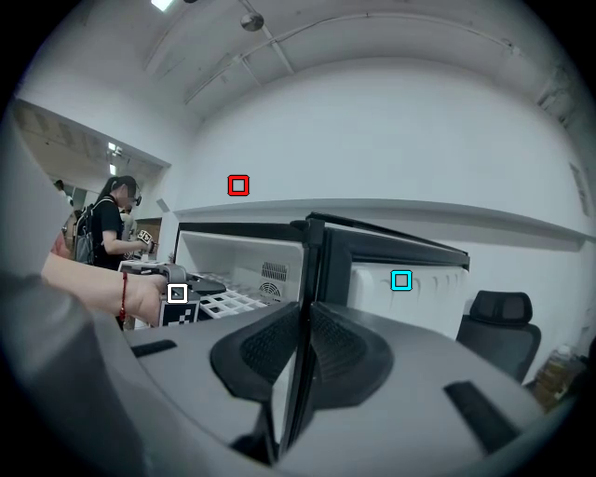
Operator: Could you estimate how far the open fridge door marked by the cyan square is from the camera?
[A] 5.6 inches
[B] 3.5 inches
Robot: A
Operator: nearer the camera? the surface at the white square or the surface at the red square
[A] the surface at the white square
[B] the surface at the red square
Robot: A
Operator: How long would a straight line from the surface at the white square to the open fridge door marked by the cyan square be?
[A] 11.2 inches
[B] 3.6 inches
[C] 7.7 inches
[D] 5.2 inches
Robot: A
